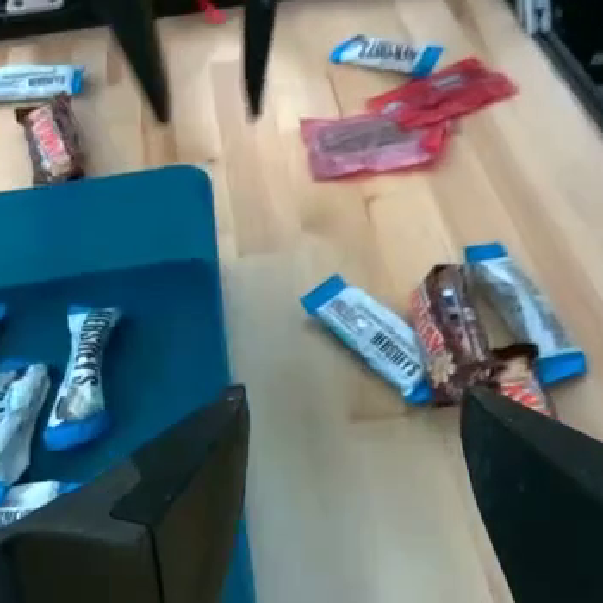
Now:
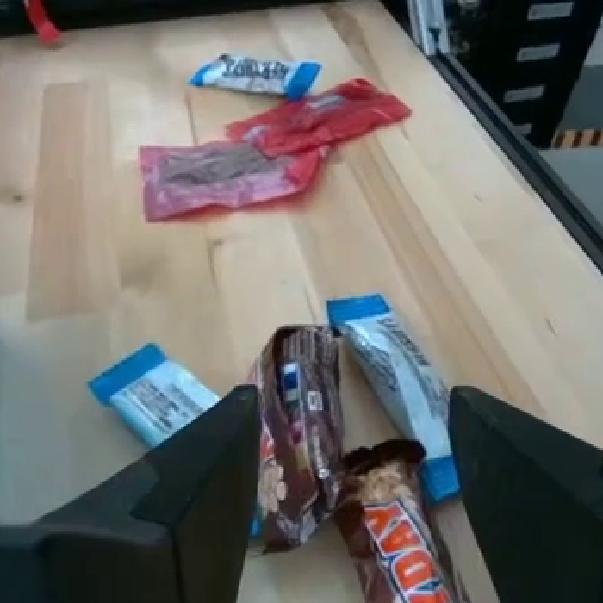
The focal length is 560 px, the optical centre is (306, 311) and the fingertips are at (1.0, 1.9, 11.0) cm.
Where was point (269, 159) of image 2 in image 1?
[404, 131]
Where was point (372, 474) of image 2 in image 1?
[508, 363]
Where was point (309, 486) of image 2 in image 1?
[472, 365]
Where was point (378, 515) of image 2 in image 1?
[510, 388]
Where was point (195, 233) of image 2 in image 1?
[352, 191]
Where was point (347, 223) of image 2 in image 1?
[469, 185]
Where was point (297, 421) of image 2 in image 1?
[458, 326]
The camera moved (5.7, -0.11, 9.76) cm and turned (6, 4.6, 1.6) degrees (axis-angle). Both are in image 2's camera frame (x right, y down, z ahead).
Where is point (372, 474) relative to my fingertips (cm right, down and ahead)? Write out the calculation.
Match in image 1: (508, 363)
Lens distortion: small
Corrected for the turn = (508, 363) rotated by (-6, -4.6, -1.6) degrees = (463, 416)
Disparity in x = 463 - 372 = 91 px
Pixels from centre = 463 - 306 = 157 px
Depth = (focal length × move right - pixels from centre × move ahead) / disparity = (560 × 5.7 - 157 × 9.76) / 91 = (3192 - 1532.32) / 91 = 1659.68 / 91 = 18.2 cm
Right of the camera = (x - centre x) × depth / focal length = (372 - 306) × 18.2 / 560 = 2.1 cm
Down from the camera = (y - centre y) × depth / focal length = (474 - 311) × 18.2 / 560 = 5.3 cm
From the fingertips = (right, down, depth) - fingertips = (2.1, 5.3, 18.2) - (1.0, 1.9, 11.0) = (1.1, 3.4, 7.2) cm
Between the fingers? no
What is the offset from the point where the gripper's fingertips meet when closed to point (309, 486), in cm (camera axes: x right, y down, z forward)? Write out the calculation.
Match in image 1: (472, 365)
Lens distortion: small
Corrected for the turn = (472, 365) rotated by (-6, -4.6, -1.6) degrees = (428, 419)
Disparity in x = 428 - 309 = 119 px
Pixels from centre = 428 - 306 = 122 px
Depth = (focal length × move right - pixels from centre × move ahead) / disparity = (560 × 5.7 - 122 × 9.76) / 119 = (3192 - 1190.72) / 119 = 2001.28 / 119 = 16.8 cm
Right of the camera = (x - centre x) × depth / focal length = (309 - 306) × 16.8 / 560 = 0.1 cm
Down from the camera = (y - centre y) × depth / focal length = (486 - 311) × 16.8 / 560 = 5.2 cm
From the fingertips = (right, down, depth) - fingertips = (0.1, 5.2, 16.8) - (1.0, 1.9, 11.0) = (-0.9, 3.3, 5.8) cm
Between the fingers? no
